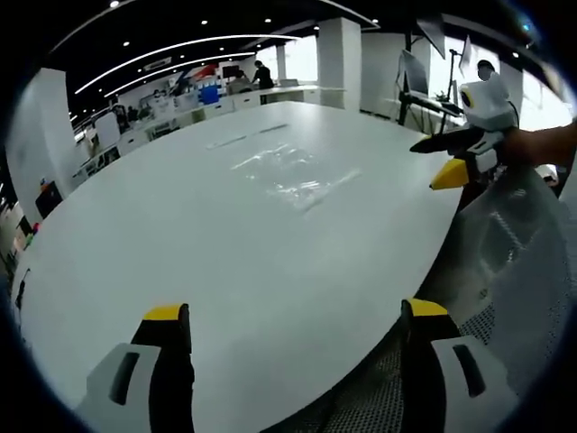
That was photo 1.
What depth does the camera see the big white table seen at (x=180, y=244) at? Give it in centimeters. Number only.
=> 23.1
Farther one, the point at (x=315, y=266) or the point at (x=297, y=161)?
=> point at (x=297, y=161)
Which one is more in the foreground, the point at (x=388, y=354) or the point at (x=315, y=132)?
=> point at (x=388, y=354)
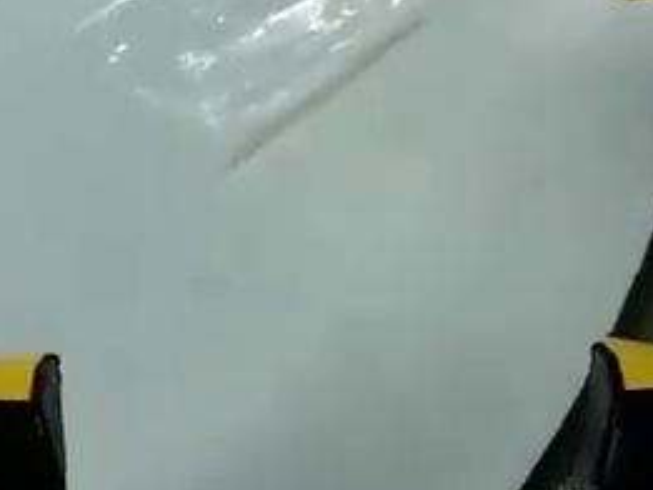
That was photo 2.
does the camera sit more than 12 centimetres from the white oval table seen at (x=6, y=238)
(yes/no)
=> Yes.
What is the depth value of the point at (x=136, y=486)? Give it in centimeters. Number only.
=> 16.8
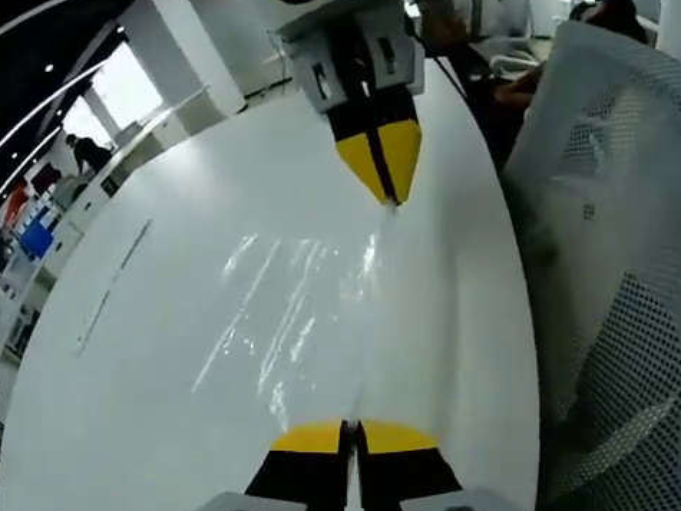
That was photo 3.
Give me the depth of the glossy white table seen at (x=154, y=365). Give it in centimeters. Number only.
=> 26.1
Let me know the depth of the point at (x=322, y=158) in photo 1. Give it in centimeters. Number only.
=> 40.1
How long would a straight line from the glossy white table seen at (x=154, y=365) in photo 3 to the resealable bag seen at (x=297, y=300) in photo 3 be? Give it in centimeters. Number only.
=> 17.8
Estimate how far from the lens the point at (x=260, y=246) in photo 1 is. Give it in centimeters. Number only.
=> 22.5
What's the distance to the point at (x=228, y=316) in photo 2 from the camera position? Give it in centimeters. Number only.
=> 20.8
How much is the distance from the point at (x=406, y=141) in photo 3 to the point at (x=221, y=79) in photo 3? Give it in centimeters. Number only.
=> 457.4
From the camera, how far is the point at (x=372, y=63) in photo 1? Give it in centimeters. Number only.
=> 311.1
